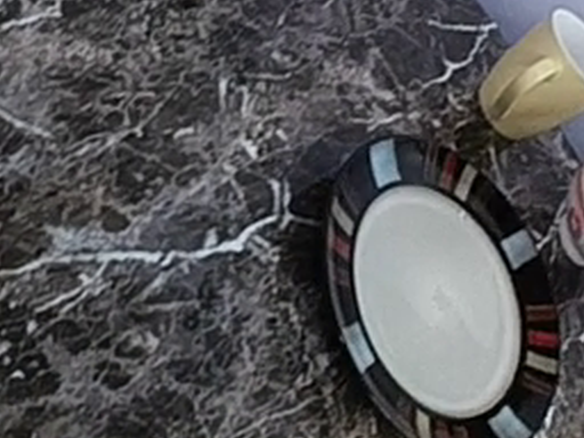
- Need depth of the pale yellow mug @ <548, 71> from the camera. Use meters. Tell me briefly.
- Roughly 0.591m from the viewpoint.
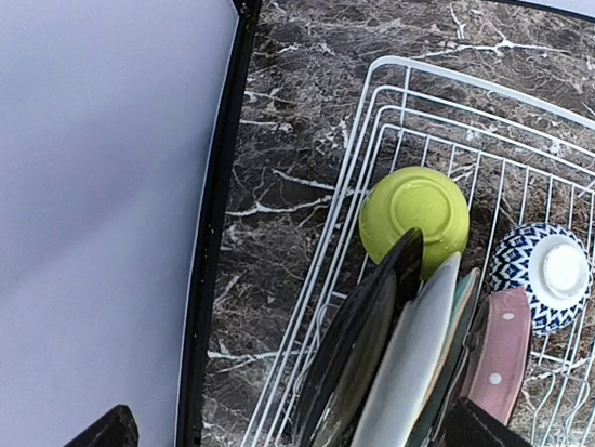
- Need depth of the plates @ <407, 369> from the camera. Use meters. Tell me briefly.
- Roughly 0.161m from the viewpoint.
